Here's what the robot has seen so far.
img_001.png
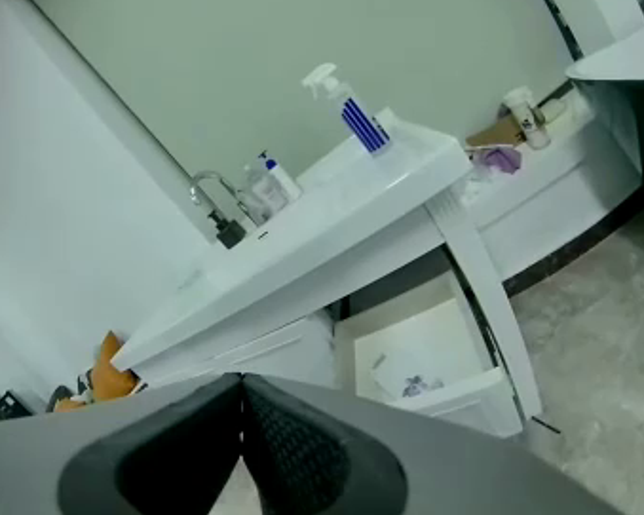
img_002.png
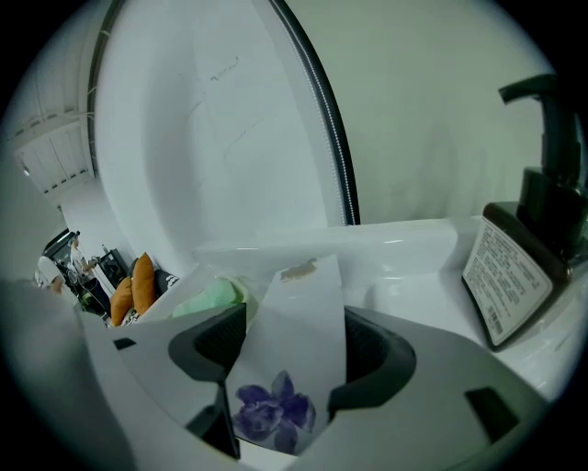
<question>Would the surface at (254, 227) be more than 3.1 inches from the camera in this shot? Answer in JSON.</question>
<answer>{"value": true}</answer>
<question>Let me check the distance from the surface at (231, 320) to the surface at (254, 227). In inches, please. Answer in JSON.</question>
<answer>{"value_in": 4.4}</answer>
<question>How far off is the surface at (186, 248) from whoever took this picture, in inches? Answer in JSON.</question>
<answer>{"value_in": 12.1}</answer>
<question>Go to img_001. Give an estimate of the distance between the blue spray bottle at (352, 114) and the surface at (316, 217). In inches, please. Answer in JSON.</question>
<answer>{"value_in": 10.0}</answer>
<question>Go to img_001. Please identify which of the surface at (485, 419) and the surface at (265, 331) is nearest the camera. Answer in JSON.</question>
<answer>{"value": "surface at (485, 419)"}</answer>
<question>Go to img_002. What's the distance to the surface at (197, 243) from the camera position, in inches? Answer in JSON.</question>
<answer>{"value_in": 10.2}</answer>
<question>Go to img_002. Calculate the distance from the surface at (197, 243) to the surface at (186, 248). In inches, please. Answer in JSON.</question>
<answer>{"value_in": 3.6}</answer>
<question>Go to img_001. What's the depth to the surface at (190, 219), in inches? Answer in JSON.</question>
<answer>{"value_in": 40.3}</answer>
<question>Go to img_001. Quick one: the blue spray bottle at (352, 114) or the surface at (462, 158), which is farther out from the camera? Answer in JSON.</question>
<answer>{"value": "blue spray bottle at (352, 114)"}</answer>
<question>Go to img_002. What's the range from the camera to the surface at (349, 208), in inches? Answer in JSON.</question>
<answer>{"value_in": 11.3}</answer>
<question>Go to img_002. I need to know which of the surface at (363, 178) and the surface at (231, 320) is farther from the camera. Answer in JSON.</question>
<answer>{"value": "surface at (363, 178)"}</answer>
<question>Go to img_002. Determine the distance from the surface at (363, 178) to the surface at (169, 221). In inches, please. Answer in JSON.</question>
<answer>{"value_in": 17.4}</answer>
